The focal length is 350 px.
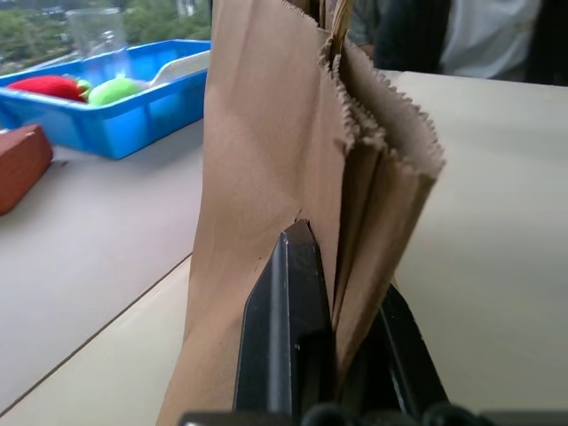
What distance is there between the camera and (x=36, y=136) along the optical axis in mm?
347

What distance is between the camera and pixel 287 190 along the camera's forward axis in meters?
0.106

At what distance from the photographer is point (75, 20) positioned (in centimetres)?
41.2

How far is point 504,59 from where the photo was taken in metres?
0.810

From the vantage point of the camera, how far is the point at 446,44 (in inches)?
33.05

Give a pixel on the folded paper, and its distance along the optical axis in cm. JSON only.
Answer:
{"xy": [265, 133], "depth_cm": 11.7}

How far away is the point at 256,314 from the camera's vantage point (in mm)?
64

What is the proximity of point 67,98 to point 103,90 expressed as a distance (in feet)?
0.228

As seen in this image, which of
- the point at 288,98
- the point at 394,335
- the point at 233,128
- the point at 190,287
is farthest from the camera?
the point at 190,287

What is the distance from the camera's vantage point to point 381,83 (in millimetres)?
67

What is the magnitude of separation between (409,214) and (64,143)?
1.461 feet

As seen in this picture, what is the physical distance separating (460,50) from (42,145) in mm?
885

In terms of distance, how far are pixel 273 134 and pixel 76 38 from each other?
434 mm

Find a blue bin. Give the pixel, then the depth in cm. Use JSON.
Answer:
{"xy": [143, 120], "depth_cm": 38.9}

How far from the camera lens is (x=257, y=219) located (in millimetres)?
117

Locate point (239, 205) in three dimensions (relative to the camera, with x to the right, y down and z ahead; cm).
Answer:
(-1.7, -0.4, 13.0)

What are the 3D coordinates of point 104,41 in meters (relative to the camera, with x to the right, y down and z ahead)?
(-0.220, -0.214, 0.421)

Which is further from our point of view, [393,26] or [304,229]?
[393,26]

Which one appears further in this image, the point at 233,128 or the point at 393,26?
the point at 393,26
